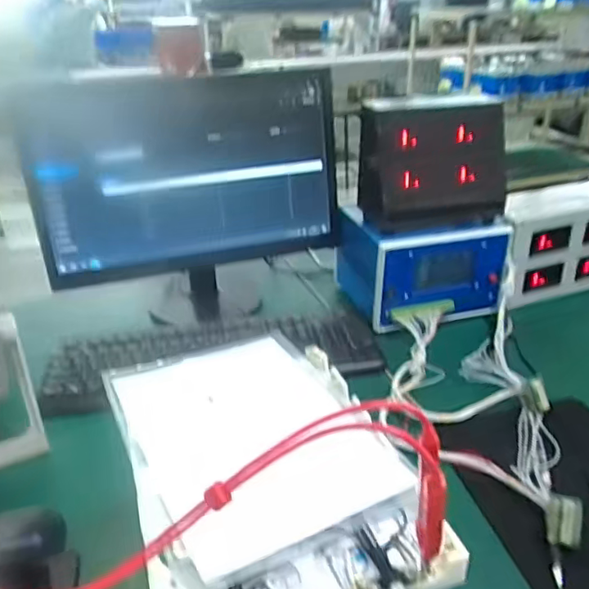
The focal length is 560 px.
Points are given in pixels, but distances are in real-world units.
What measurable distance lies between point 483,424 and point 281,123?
0.492m

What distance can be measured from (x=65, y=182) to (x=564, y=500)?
69.3cm

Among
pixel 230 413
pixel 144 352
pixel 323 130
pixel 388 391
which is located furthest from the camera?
pixel 323 130

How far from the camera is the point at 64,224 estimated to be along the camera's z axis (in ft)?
2.544

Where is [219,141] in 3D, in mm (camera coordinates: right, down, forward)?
(-106, -217, 799)

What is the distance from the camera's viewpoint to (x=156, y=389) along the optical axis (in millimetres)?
453

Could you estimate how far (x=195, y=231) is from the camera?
0.833 meters

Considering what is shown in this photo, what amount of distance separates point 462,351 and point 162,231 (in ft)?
1.494

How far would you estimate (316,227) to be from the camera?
0.879 meters

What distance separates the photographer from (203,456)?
395 millimetres

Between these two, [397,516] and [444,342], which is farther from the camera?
[444,342]

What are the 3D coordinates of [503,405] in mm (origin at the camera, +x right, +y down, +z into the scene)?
(245, 130, 660)

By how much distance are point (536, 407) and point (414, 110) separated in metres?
0.392

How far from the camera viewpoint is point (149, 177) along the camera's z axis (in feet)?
2.577

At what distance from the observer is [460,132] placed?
0.749 metres

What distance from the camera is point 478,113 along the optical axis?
0.728m

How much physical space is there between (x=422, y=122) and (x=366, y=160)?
92mm

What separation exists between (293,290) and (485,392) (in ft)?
1.247

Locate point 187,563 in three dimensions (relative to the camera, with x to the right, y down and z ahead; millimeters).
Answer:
(-61, 153, 321)

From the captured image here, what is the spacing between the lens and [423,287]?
794 millimetres

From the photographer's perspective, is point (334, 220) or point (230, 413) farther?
point (334, 220)

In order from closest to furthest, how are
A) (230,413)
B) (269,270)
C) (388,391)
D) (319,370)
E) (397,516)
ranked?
(397,516) < (230,413) < (319,370) < (388,391) < (269,270)

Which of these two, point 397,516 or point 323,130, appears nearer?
point 397,516
